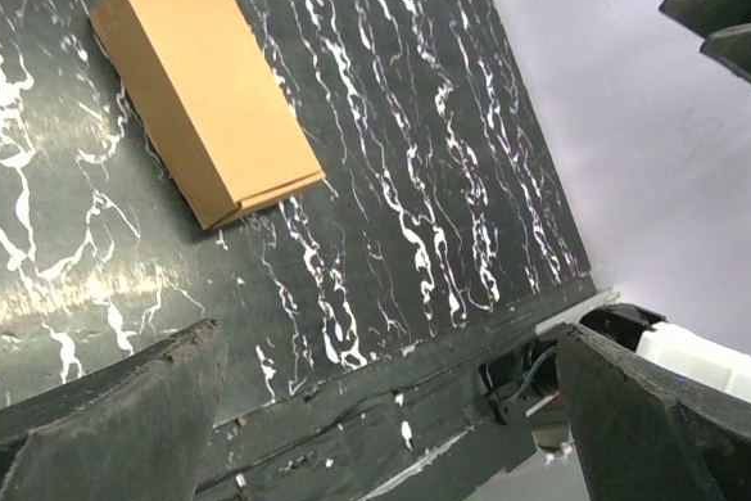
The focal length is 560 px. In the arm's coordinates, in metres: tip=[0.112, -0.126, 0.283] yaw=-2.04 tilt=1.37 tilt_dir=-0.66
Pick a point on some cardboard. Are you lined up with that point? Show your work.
Cardboard: at (171, 28)
Where the gripper would land if it went straight down: (78, 426)
Gap right in the image: about -0.014 m (measured parallel to the ground, though from here the point appears right of the landing spot)
Gap up in the image: about 0.268 m
Image right, in the arm's axes = (cos(yaw), sin(yaw)) = (cos(-2.04), sin(-2.04)) = (-0.452, -0.892)
Image up, in the arm's axes = (-sin(yaw), cos(yaw)) = (0.892, -0.452)
Move = gap right * image right + gap up * image up = -0.014 * (-0.452, -0.892) + 0.268 * (0.892, -0.452) = (0.245, -0.109) m
Target = tip + move = (0.112, -0.126) + (0.245, -0.109) = (0.357, -0.235) m
Length of the move = sqrt(0.245^2 + (-0.109)^2) = 0.268 m
Lined up (within 0.02 m)? 0.268 >= 0.02, so no
